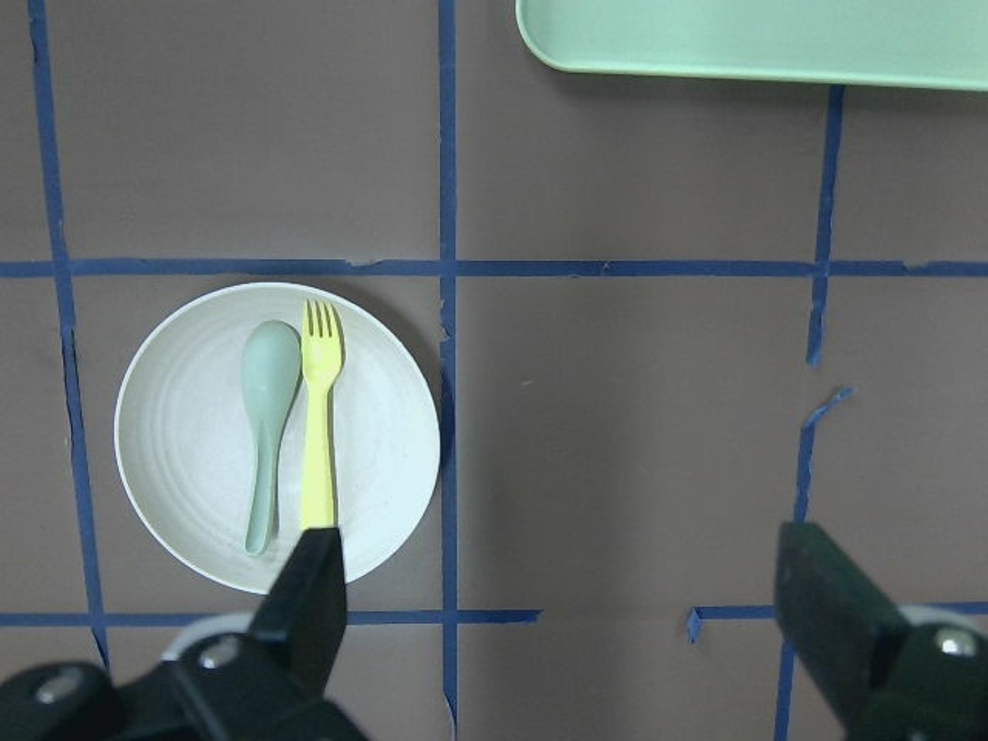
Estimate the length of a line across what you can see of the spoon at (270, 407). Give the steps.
Actual size: about 14.2 cm
Edge pixels: (270, 321), (270, 537)
Size in the image = 537 - 321 = 216 px
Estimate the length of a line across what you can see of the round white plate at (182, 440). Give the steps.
Actual size: about 19.6 cm
Edge pixels: (116, 456), (434, 415)
Size in the image = sqrt((434 - 116)^2 + (456 - 415)^2) = 321 px
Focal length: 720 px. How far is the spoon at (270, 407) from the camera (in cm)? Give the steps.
Distance = focal length * actual size / size in the image = 720 * 14.2 / 216 = 47.3 cm
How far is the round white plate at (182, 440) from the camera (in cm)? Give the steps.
Distance = focal length * actual size / size in the image = 720 * 19.6 / 321 = 44.0 cm
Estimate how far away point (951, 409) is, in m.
0.48
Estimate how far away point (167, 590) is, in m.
0.48
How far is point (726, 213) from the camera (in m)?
0.45
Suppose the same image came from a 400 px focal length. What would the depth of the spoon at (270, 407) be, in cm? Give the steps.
Distance = focal length * actual size / size in the image = 400 * 14.2 / 216 = 26.3 cm
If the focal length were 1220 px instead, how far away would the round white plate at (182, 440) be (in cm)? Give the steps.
Distance = focal length * actual size / size in the image = 1220 * 19.6 / 321 = 74.5 cm
